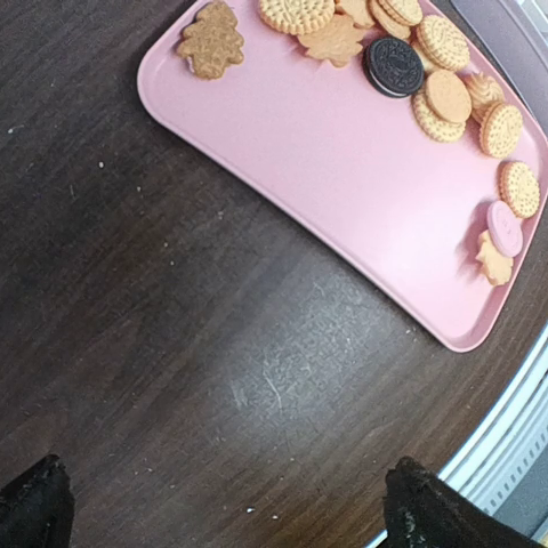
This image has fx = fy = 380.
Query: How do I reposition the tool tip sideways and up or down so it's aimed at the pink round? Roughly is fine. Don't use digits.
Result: twenty-one centimetres to the right, three centimetres up
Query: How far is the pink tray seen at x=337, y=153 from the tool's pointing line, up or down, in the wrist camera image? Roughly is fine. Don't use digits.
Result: seven centimetres up
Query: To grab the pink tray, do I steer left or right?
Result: right
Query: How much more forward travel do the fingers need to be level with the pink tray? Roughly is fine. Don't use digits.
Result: eighteen centimetres
